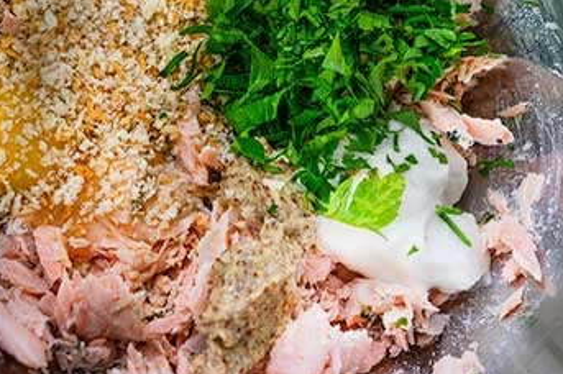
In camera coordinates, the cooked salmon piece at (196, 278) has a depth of 15.8 inches.
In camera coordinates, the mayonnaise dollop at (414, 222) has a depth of 16.0 inches.
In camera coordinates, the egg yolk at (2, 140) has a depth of 16.2 inches.
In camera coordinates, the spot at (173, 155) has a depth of 16.4 inches.
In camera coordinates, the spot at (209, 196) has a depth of 16.5 inches.
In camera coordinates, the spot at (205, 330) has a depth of 15.4 inches.
